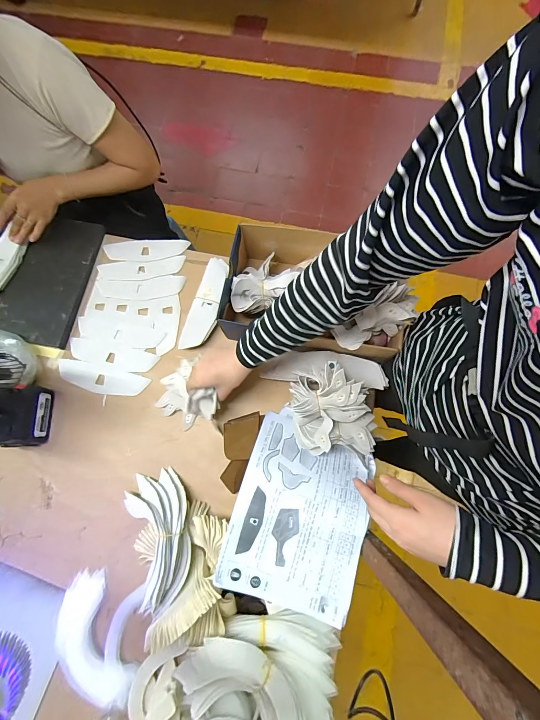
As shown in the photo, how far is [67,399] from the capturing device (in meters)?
0.647

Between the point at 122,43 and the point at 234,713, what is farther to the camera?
the point at 122,43

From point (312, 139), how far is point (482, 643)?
2.005 metres

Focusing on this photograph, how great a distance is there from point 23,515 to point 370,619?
47.34 inches

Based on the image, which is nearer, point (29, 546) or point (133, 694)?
point (133, 694)

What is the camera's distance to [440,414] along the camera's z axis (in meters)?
0.397

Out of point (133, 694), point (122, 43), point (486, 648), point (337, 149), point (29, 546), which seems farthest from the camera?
point (122, 43)

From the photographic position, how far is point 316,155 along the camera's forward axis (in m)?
1.667

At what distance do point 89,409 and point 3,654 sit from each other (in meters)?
0.403

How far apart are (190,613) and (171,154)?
1982mm

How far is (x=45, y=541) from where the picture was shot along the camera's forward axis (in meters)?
0.580

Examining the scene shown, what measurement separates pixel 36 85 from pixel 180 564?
2.811ft

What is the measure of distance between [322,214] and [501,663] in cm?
162.5

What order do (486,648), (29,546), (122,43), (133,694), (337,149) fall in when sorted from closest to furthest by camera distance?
(486,648), (133,694), (29,546), (337,149), (122,43)

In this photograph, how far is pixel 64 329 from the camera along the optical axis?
0.668 metres

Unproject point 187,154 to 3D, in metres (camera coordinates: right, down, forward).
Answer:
(-0.449, -1.121, 1.730)

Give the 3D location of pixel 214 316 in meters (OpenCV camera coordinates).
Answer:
(-0.115, -0.090, 0.656)

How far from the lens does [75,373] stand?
656 mm

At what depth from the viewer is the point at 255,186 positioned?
5.433 ft

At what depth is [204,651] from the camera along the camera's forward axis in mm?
446

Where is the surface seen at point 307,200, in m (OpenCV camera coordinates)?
(0.190, -0.811, 1.618)

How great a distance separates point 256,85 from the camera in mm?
1838
